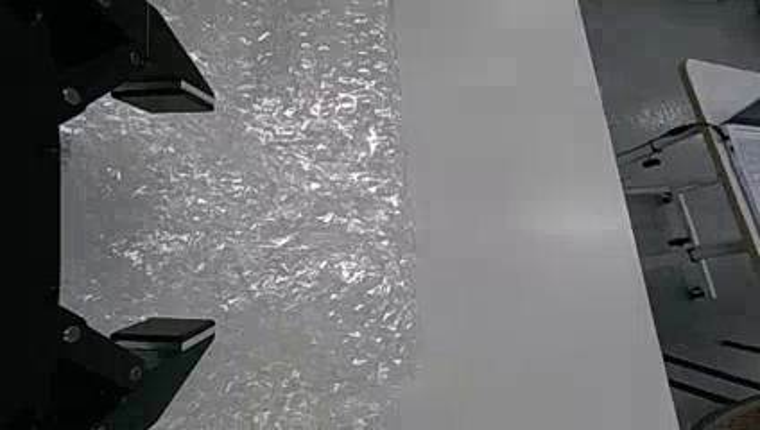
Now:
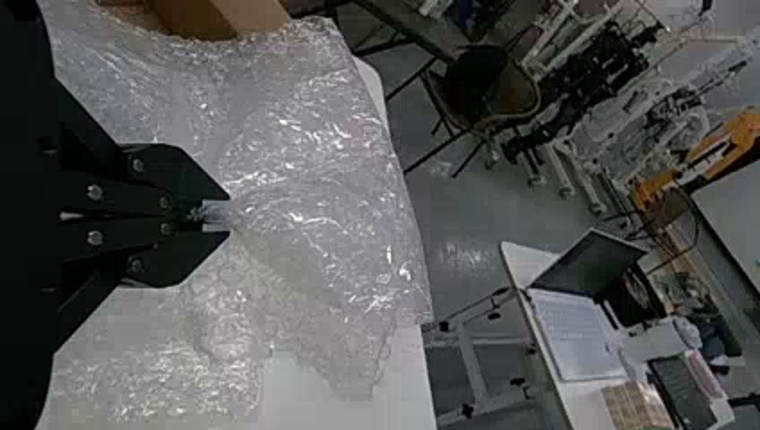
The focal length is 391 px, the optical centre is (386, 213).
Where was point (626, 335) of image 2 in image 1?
out of view
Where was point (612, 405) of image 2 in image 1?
out of view
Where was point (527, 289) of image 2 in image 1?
[723, 125]
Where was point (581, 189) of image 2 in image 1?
out of view
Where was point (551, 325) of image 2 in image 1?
[755, 172]
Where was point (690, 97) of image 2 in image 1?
out of view
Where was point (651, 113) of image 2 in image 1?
out of view
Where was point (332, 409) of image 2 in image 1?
[518, 315]
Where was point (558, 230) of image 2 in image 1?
[711, 49]
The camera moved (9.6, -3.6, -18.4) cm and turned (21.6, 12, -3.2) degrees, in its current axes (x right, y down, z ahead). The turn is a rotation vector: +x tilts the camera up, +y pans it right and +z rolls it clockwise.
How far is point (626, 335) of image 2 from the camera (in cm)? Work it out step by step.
In image 1: out of view, so can't triangulate
Depth ≈ 128.2 cm
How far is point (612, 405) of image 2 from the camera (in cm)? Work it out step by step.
In image 1: out of view, so can't triangulate
Depth ≈ 97.6 cm
